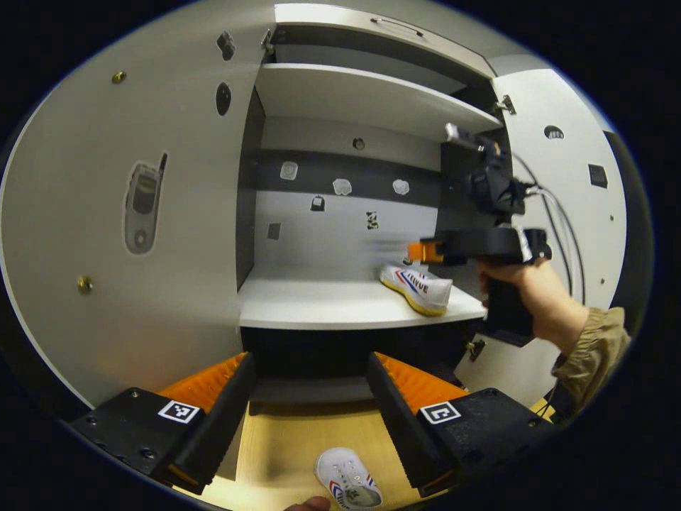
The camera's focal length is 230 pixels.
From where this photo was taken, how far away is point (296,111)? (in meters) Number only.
0.393

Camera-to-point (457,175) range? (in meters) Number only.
0.453

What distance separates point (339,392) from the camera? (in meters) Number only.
0.370

